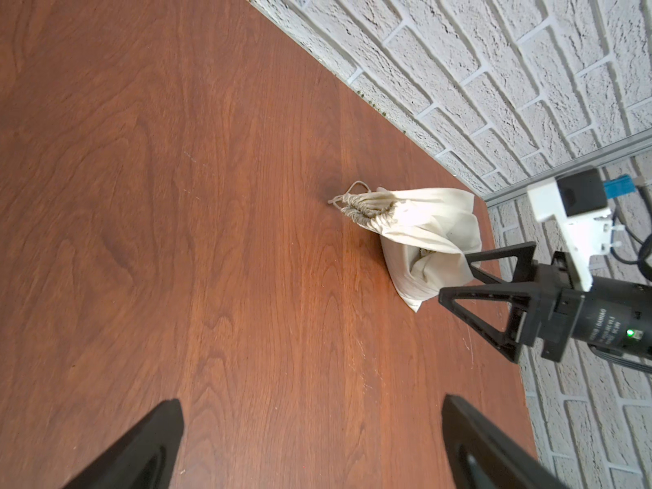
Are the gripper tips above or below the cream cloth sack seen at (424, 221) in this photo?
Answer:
below
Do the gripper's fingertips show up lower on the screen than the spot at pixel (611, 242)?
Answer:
yes
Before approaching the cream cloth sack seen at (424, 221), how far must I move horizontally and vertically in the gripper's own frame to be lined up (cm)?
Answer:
13.7 cm to the right, then 3.4 cm down
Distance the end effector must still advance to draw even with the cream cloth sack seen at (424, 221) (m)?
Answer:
0.258 m
